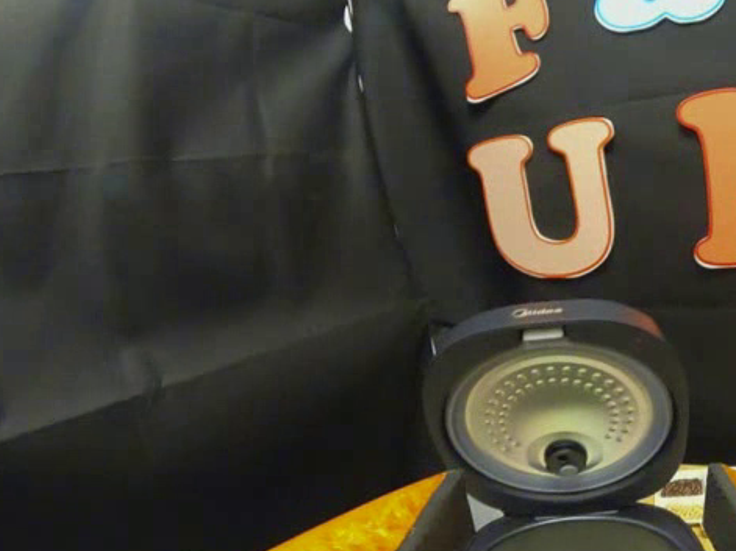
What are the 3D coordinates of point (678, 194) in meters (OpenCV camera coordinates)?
(0.474, -0.149, 0.653)

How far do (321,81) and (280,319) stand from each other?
62.8 cm

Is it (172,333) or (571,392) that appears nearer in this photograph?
(571,392)

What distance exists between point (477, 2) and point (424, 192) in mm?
506

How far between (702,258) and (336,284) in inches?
27.34

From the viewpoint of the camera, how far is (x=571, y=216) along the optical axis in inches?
32.33

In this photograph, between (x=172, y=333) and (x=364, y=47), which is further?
(x=364, y=47)

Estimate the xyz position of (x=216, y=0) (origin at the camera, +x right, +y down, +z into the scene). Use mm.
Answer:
(-416, -657, 939)

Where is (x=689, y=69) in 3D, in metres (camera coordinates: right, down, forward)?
(0.477, -0.386, 0.605)

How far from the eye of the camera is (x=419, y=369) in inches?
43.84

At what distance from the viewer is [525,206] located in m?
0.90

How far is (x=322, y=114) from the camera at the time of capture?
110.6cm

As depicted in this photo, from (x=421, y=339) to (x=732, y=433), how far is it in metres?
0.70

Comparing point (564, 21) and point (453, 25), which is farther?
point (453, 25)

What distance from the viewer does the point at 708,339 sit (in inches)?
25.46

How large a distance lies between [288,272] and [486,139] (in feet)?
1.60

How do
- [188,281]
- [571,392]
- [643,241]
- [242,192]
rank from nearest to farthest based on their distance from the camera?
1. [571,392]
2. [643,241]
3. [188,281]
4. [242,192]

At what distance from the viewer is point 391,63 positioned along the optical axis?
3.787ft

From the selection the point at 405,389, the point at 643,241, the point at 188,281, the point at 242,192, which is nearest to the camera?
the point at 643,241

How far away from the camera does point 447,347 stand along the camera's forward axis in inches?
15.48

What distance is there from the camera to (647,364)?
1.092 ft

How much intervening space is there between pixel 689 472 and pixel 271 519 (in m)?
0.72

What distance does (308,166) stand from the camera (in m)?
1.05
